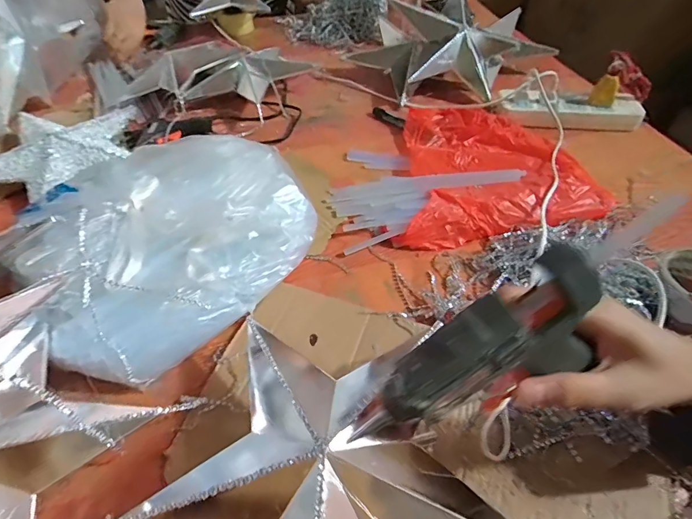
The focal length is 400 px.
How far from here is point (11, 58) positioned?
1.959ft

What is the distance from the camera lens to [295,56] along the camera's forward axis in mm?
927

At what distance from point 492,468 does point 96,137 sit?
0.657 m

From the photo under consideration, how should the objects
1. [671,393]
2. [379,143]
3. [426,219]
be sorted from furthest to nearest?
[379,143] → [426,219] → [671,393]

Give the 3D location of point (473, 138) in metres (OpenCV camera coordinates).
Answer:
(0.201, -0.190, 0.626)

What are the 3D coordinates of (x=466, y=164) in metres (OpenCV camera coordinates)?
(0.179, -0.142, 0.591)

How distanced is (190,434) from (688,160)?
33.01 inches

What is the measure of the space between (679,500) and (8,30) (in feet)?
3.151

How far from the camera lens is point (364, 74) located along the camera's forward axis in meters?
0.829

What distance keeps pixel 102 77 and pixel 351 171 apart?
59.4cm

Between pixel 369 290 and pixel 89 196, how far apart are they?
31.7 cm

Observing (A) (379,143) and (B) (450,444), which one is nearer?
(B) (450,444)

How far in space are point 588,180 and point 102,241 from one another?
2.005 feet

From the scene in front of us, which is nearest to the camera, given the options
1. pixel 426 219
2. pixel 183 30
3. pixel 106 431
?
pixel 106 431

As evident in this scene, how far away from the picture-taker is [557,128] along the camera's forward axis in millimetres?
643

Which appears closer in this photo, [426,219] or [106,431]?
[106,431]

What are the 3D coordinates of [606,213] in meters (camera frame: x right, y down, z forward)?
(0.341, -0.061, 0.521)

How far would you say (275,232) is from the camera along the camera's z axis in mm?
410

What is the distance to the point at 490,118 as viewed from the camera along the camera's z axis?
0.685 meters

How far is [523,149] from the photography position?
0.613 m

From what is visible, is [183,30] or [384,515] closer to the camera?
[384,515]

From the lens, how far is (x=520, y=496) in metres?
0.312

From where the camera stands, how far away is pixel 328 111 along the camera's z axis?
72.7cm
